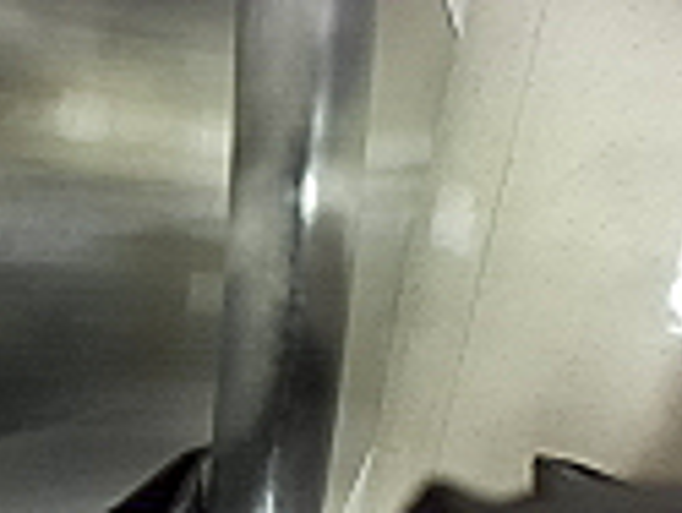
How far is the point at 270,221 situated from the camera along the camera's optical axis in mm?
89

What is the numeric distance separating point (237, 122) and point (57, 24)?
0.096 metres

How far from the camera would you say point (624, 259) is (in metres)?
0.774

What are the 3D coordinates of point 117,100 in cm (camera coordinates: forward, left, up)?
(16.7, 7.8, 5.5)

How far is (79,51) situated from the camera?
152 mm

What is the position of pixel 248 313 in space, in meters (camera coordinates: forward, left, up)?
(0.093, 0.018, -0.011)

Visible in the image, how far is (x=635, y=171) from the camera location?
76.2 cm

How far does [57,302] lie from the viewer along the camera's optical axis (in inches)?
6.65

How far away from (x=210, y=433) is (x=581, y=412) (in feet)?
2.343

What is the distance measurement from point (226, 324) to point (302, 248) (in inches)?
0.93

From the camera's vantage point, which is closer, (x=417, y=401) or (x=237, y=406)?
(x=237, y=406)

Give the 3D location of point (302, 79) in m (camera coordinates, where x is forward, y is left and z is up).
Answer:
(0.087, 0.007, 0.032)

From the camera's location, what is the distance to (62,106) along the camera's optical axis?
0.152 metres

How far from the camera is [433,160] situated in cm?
82.2

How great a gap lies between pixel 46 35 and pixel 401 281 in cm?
70.9

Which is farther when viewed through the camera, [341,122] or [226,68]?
[226,68]

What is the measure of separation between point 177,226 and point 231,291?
4.66 inches

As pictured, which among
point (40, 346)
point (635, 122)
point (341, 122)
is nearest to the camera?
point (341, 122)

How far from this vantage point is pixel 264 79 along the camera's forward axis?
0.089 m

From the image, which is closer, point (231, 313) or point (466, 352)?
point (231, 313)

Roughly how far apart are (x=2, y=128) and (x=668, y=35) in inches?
34.75

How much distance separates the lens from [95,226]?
0.565ft

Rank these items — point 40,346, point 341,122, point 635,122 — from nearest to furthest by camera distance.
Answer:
point 341,122
point 40,346
point 635,122
